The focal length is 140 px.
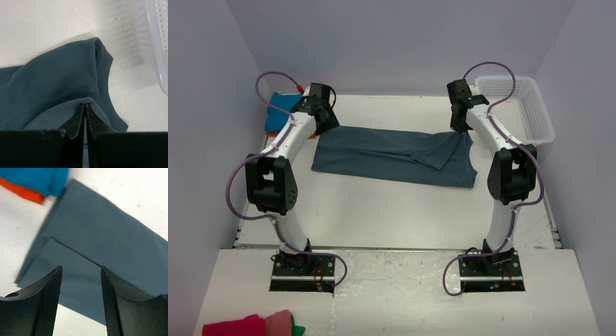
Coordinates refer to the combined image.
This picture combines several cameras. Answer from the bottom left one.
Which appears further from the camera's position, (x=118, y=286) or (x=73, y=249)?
(x=73, y=249)

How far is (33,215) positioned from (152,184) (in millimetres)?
233

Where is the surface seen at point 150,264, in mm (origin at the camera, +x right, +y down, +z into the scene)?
(143, 27, 289)

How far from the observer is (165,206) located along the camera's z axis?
0.270 metres

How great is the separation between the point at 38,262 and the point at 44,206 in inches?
4.14

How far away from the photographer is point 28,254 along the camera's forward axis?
261mm

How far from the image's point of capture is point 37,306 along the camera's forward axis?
74mm

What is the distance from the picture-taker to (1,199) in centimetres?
23.8

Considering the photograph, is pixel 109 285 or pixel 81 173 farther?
pixel 81 173

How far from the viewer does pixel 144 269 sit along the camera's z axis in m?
0.290

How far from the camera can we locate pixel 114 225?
265 millimetres

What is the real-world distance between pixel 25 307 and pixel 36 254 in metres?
0.212

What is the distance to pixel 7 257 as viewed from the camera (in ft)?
0.850

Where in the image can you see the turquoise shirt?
(33, 176)

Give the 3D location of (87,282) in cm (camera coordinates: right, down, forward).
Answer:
(0.8, 6.3, 28.5)

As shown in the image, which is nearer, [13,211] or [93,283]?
[13,211]

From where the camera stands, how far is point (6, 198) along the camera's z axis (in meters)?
0.238

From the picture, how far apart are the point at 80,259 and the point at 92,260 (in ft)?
0.082

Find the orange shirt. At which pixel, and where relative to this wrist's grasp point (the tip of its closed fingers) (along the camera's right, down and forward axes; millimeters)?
(19, 190), offset (-101, -125, 75)
